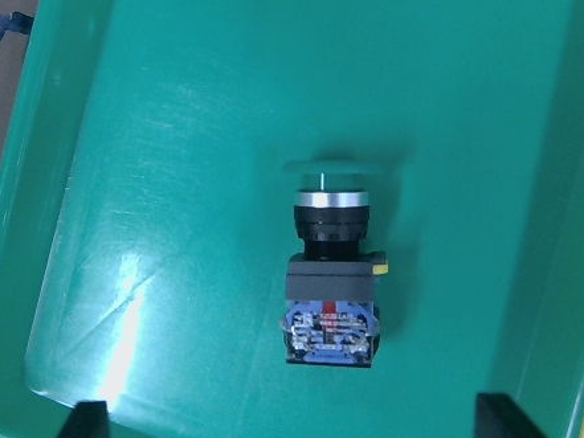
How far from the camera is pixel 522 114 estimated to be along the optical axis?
9.70 inches

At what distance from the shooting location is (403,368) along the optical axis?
10.08 inches

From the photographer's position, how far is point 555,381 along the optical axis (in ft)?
0.790

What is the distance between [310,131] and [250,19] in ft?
0.182

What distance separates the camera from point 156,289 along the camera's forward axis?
0.271 m

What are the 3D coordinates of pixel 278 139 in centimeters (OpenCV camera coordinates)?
(-0.6, -3.4, 26.1)

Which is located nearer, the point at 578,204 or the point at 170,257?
the point at 578,204

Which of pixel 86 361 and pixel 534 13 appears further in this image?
pixel 86 361

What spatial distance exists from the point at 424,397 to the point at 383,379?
0.017 meters

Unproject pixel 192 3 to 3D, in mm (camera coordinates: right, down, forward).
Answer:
(-44, -95, 265)

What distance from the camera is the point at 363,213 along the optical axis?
0.764 feet

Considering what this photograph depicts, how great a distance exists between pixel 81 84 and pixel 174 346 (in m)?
0.123

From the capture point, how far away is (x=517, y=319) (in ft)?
0.817

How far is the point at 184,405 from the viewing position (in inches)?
10.63

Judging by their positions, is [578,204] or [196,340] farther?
[196,340]

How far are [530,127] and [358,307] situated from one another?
9.8cm

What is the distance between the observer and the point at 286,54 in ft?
0.852

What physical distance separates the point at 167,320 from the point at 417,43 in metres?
0.158

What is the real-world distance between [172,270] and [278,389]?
2.68 inches

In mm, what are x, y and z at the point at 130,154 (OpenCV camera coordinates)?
(-72, -29, 271)

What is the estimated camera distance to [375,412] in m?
0.258
